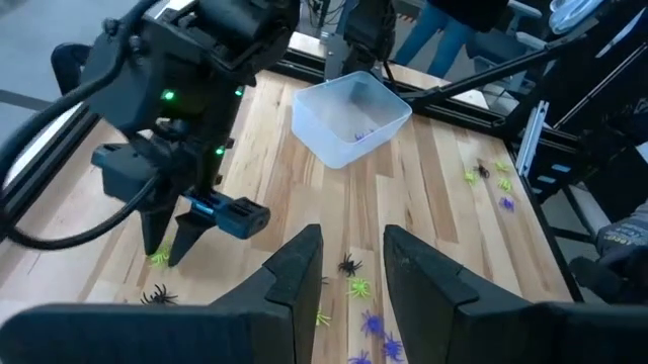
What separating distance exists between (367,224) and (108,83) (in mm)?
351

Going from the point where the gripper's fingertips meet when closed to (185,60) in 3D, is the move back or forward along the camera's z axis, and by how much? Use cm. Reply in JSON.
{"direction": "forward", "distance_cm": 12.5}

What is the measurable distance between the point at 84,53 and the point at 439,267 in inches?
22.61

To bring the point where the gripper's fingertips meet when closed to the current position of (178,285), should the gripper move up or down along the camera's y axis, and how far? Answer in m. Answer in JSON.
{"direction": "down", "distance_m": 0.088}

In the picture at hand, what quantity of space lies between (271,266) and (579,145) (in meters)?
0.946

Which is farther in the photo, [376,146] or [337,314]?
[376,146]

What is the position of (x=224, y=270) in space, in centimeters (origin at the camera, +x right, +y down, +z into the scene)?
(-11.5, 9.7, 37.1)

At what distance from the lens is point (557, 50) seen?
57.3 cm

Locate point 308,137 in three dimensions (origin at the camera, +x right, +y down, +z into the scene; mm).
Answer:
(-28, -76, 518)

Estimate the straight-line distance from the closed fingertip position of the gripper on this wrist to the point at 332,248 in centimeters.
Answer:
32.7

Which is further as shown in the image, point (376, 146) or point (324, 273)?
point (376, 146)

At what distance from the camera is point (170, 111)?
0.797 ft

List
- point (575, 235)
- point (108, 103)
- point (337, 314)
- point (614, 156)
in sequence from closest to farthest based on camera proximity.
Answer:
point (108, 103) < point (337, 314) < point (614, 156) < point (575, 235)

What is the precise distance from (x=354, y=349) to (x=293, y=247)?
1.054ft

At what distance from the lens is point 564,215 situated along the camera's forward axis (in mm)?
2167

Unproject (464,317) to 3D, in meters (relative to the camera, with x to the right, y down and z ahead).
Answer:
(0.025, 0.024, 0.058)

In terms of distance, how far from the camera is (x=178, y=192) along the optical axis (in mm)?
283

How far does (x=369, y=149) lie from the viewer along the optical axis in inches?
21.81

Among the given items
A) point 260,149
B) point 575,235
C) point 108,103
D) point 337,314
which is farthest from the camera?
point 575,235

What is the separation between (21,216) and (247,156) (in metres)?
0.261

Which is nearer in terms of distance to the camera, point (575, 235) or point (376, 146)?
point (376, 146)

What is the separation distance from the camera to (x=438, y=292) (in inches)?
2.62

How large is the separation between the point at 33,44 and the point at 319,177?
2.112 m

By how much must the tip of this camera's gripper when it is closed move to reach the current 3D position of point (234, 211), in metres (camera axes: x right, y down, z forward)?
(-0.094, 0.006, 0.192)

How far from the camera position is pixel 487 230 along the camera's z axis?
0.537m

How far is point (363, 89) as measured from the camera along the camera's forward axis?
0.626 metres

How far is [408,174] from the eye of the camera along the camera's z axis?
566mm
